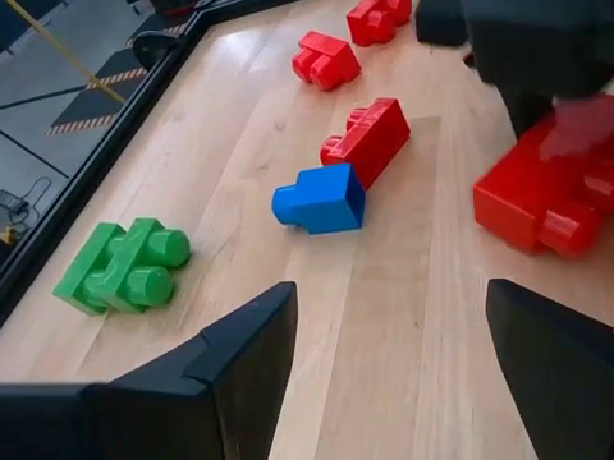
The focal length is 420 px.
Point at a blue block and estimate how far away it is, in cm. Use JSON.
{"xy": [317, 205], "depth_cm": 26.1}
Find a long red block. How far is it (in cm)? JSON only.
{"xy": [326, 64], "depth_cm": 37.1}
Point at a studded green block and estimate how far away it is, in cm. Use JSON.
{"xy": [115, 279], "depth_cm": 28.1}
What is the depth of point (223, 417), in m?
0.063
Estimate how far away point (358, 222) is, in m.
0.273
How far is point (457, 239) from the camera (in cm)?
24.6
